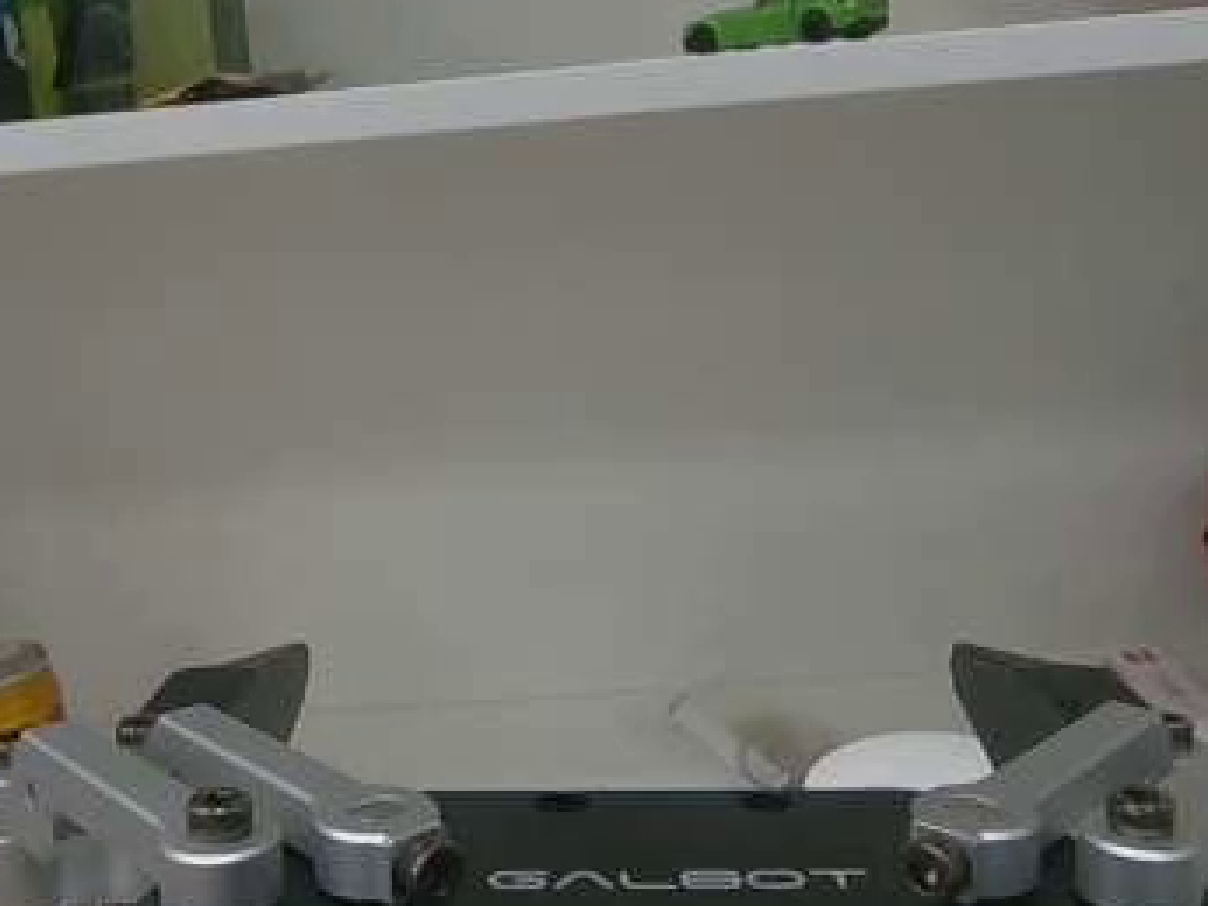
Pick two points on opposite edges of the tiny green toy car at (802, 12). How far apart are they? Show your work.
True span ≈ 7.6 cm
Edges: (693, 23), (888, 5)
Apparent span = √((888 − 693)² + (23 − 5)²) = 196 px
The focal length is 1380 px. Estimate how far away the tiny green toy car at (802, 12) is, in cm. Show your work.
Depth = focal length × true span ÷ apparent span = 1380 × 7.6 ÷ 196 = 53.5 cm
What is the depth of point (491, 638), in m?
0.786
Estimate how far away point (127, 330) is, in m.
0.761
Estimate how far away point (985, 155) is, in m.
0.719
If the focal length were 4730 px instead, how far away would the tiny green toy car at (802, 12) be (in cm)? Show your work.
Depth = focal length × true span ÷ apparent span = 4730 × 7.6 ÷ 196 = 183.4 cm
